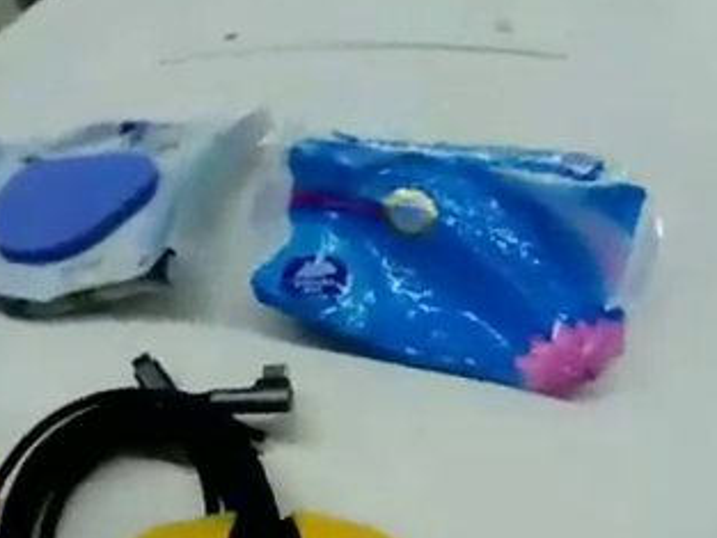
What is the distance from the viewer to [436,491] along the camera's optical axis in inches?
5.13

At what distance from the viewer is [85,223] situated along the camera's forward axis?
196 mm

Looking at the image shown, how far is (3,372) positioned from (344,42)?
11.16 inches

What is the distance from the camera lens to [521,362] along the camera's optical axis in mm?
151

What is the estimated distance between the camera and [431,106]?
9.68 inches

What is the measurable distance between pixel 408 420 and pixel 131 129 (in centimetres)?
22.2

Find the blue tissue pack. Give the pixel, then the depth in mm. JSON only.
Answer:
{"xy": [459, 252], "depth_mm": 164}

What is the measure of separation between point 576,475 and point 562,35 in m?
0.288

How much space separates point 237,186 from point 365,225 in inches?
3.13

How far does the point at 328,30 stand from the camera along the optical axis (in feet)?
1.044

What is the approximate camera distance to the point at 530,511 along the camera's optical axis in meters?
0.123

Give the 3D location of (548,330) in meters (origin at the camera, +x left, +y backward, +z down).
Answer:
(-0.065, -0.154, 0.020)

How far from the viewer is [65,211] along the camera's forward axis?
0.205 m

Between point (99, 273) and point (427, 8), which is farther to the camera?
point (427, 8)

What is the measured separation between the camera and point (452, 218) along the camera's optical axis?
0.545 ft

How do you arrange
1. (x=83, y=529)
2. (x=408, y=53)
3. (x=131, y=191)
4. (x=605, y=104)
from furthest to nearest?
(x=408, y=53) → (x=605, y=104) → (x=131, y=191) → (x=83, y=529)

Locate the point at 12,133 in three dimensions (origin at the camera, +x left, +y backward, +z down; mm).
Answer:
(267, -301, -113)

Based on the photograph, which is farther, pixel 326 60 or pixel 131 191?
pixel 326 60
